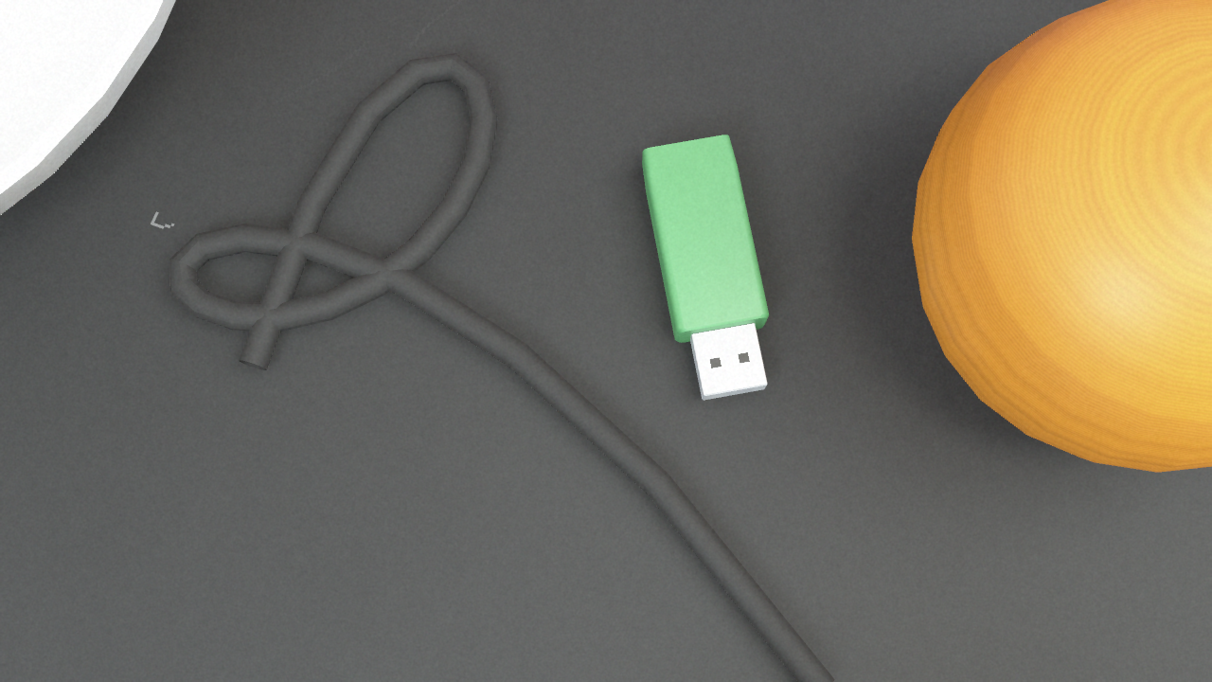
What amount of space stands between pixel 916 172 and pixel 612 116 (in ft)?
0.198

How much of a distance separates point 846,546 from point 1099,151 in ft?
0.290

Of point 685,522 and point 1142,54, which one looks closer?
point 1142,54

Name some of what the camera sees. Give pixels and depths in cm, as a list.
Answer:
- USB stick [708,261]: 25.3 cm

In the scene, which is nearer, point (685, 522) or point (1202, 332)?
point (1202, 332)

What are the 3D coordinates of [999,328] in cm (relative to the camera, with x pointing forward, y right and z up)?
(20.8, 6.0, 0.2)

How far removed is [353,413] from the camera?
0.842ft

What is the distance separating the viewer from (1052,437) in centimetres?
21.9

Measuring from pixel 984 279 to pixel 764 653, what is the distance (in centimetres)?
8.1

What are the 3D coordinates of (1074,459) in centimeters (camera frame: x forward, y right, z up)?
(25.3, 8.7, -2.2)

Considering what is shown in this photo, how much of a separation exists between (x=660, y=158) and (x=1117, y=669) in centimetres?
12.4

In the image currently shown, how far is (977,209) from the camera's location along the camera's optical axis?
0.683 ft

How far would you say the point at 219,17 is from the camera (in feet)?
0.904

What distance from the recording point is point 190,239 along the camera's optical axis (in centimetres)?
26.1

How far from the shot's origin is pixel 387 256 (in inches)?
10.23

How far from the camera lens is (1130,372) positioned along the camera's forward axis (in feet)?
0.649

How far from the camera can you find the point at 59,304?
0.860 ft
